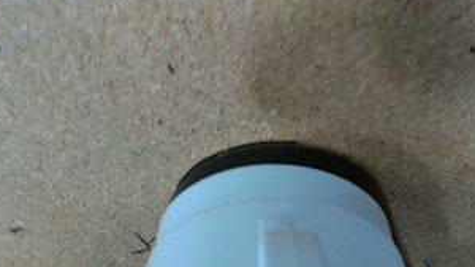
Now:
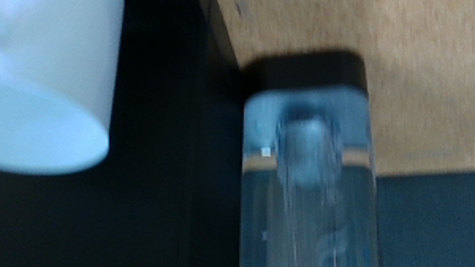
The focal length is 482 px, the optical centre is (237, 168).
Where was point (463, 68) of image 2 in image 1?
out of view
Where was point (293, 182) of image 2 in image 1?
out of view
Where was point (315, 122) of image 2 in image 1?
out of view
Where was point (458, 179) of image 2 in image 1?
out of view
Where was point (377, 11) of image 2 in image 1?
out of view
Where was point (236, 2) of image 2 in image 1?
[428, 266]
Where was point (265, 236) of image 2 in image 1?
out of view
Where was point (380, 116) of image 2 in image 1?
out of view
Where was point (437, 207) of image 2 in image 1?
out of view
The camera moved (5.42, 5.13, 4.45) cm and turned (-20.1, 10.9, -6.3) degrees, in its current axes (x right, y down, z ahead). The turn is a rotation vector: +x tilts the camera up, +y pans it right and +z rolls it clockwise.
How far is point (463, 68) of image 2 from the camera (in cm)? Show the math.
In image 1: out of view, so can't triangulate
Estimated depth ≈ 31.3 cm
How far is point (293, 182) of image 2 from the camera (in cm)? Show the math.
In image 1: out of view, so can't triangulate
Estimated depth ≈ 28.7 cm
